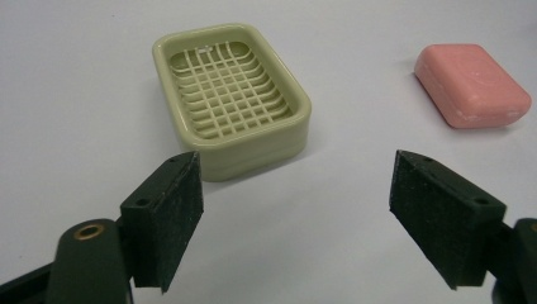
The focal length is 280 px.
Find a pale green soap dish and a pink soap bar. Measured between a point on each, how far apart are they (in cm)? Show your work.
Pale green soap dish: pixel (240, 104), depth ≈ 19.5 cm
Pink soap bar: pixel (481, 100), depth ≈ 19.4 cm
Difference across the image ≈ 17.2 cm
Depth difference = 19.5 - 19.4 = 0.1 cm
Distance = √(difference across the image² + depth difference²) = √(17.2² + 0.1²) = 17.2 cm
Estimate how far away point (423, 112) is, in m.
0.220
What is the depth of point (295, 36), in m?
0.277
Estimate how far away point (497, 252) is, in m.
0.064
